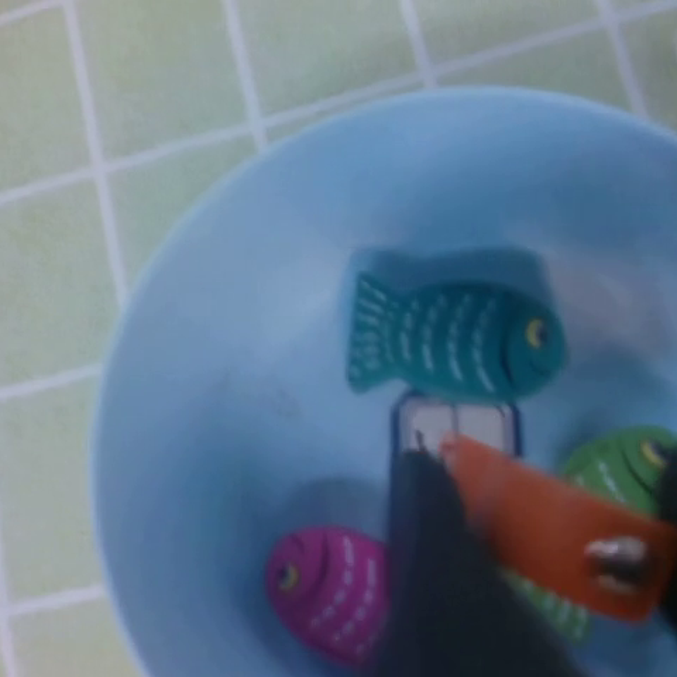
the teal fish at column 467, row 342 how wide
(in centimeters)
2.7 centimeters
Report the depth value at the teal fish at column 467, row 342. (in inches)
7.6 inches
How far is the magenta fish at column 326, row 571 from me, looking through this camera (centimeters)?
17.8 centimeters
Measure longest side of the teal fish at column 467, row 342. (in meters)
0.047 meters
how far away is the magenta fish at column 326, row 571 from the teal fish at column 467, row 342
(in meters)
0.060 meters
